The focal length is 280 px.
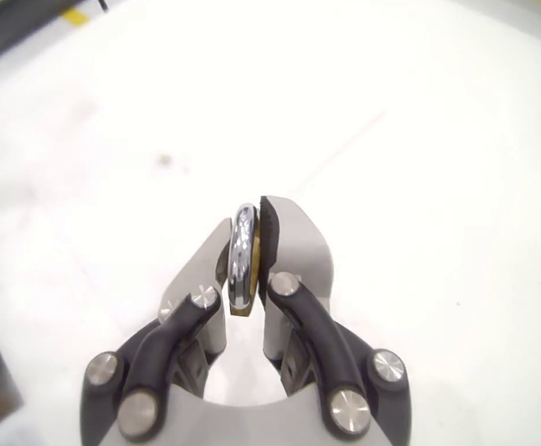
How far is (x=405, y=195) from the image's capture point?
23.2cm

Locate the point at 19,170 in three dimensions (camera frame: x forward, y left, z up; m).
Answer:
(0.264, 0.256, 0.053)

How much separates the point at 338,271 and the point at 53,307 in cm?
22.4

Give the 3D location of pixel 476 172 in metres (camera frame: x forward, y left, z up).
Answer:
(0.236, -0.172, 0.043)

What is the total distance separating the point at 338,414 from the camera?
2.49 inches

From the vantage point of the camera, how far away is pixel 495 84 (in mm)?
273

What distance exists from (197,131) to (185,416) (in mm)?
253

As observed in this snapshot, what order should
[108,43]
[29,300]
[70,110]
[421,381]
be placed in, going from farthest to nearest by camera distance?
[108,43], [70,110], [29,300], [421,381]

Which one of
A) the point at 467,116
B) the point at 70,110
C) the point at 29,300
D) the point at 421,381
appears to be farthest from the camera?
the point at 70,110

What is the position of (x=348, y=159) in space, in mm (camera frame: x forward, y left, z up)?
(249, -69, 56)

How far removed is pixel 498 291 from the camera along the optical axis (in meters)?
0.197

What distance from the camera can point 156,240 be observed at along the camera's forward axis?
22.6 cm

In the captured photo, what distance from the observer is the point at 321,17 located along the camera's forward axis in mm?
333

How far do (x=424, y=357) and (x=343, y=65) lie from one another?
0.279 m

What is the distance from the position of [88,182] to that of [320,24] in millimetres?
312

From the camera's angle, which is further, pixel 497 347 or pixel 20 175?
pixel 20 175

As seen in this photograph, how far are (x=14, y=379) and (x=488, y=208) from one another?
385 mm

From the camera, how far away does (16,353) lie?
0.195 meters

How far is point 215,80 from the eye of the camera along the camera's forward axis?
300mm

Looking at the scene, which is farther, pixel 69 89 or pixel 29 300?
pixel 69 89

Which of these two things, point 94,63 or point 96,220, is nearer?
point 96,220

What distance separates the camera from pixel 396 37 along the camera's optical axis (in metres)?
0.310

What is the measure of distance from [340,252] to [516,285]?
0.405 feet
